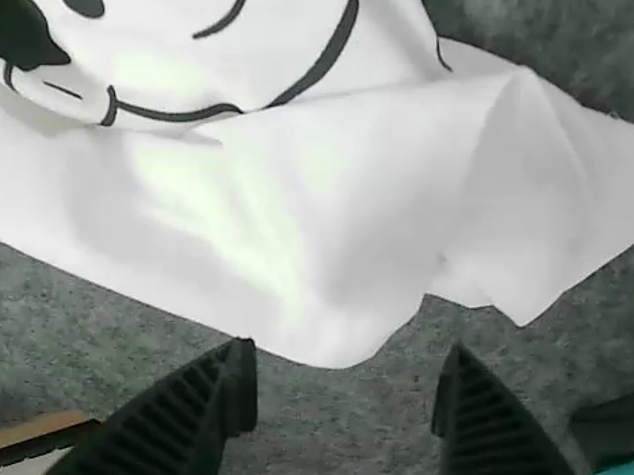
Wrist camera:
Input: Which is closest to the camera between the point at 179,125 and the point at 121,362?
A) the point at 121,362
B) the point at 179,125
Output: B)
Input: Judging by depth only, is the point at 398,375 nearer to the viewer than the white shirt at 256,191?
A) No
B) Yes
Output: A)
Input: What's the z-distance of the point at 73,376 from the camera?
A) 23.6 centimetres
B) 13.8 centimetres
C) 40.3 centimetres
Output: A)
Input: Could you estimate how far the point at 283,177 is from the camera?
A) 17.6 centimetres
B) 34.4 centimetres
Output: A)
Input: which one closer to camera, the point at 194,403 or the point at 91,347?
A) the point at 91,347
B) the point at 194,403
Output: B)
